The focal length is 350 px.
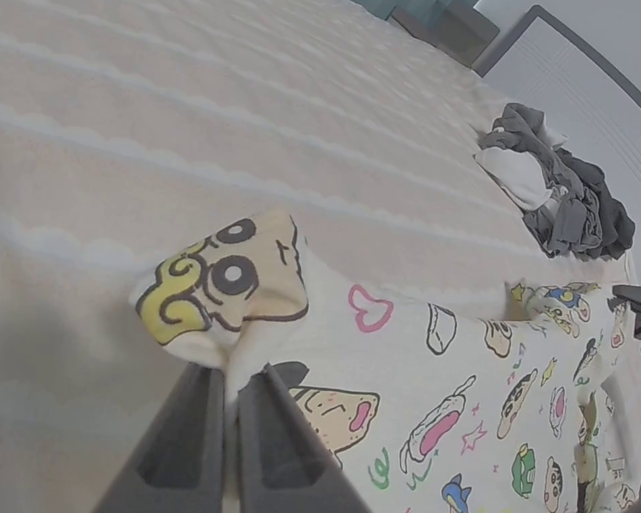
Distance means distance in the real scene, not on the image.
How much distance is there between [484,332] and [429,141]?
0.427 meters

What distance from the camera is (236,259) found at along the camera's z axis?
7.6cm

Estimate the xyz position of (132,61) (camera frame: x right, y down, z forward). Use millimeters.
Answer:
(-152, -159, 230)

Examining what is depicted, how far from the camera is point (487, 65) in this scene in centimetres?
145.7

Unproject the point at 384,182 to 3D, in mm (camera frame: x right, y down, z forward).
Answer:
(69, -76, 372)

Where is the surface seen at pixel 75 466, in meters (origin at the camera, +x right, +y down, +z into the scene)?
(-0.086, 0.088, 0.108)

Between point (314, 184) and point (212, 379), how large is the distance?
0.235 metres

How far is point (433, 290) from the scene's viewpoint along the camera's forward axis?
1.058ft

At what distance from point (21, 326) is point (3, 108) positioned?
0.454 ft

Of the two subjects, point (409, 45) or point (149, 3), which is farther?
point (409, 45)

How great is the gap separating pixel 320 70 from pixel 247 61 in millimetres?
142

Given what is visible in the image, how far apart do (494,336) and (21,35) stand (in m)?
0.384

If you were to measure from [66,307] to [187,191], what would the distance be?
4.12 inches

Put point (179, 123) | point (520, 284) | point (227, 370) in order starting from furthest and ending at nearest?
point (520, 284) > point (179, 123) > point (227, 370)

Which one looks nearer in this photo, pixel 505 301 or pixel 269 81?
pixel 269 81

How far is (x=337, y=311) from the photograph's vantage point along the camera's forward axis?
115 millimetres

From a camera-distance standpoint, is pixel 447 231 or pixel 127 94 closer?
pixel 127 94

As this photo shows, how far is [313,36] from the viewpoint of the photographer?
1.742ft

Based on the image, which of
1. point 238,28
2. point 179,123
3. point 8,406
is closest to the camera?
point 8,406

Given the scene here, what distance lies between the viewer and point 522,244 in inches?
21.76

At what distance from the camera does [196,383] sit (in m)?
0.074

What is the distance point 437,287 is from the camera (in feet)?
1.082

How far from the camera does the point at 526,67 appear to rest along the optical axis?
1316 millimetres
